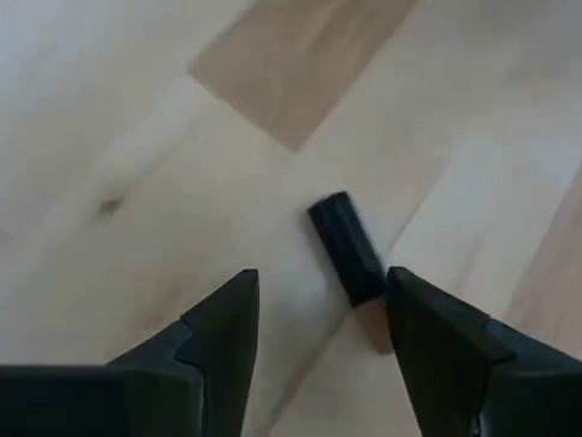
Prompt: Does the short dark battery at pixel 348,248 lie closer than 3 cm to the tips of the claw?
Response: yes

